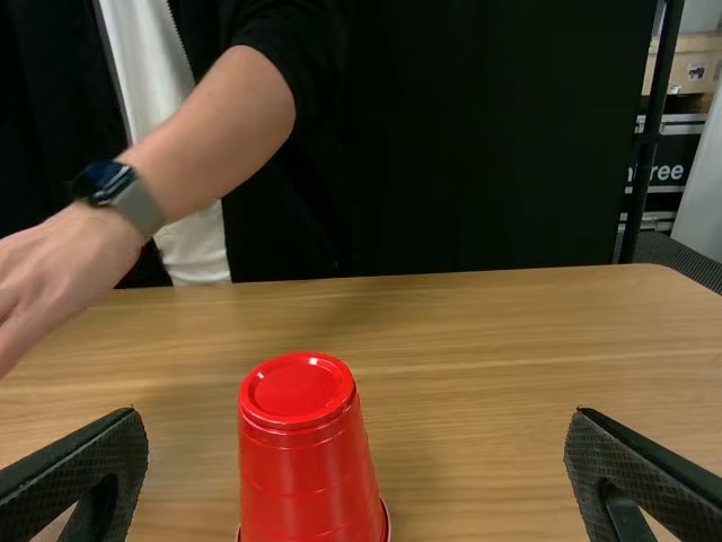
For the point at (132, 106) and the point at (183, 384), which is farther from the camera?
the point at (132, 106)
what is distance of the point at (416, 363) to the camera
approximately 44.6 cm
Let me know the depth of the point at (619, 33).
approximately 63.2 cm
Give the 3D distance separating the point at (132, 106) and the point at (416, 363).
approximately 45.4 cm
Need the camera-distance difference: the point at (390, 296) minus the point at (52, 395).
approximately 17.1 cm
distance camera the point at (89, 358)
approximately 47.5 cm
